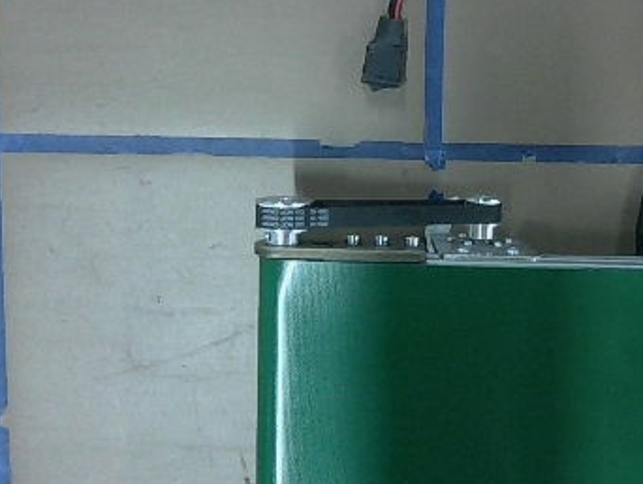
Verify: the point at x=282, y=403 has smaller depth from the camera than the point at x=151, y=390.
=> yep
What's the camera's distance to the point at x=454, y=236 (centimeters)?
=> 44.7
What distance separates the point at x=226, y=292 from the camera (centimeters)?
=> 50.4
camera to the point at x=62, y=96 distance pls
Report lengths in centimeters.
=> 48.4
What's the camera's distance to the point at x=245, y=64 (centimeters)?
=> 47.4
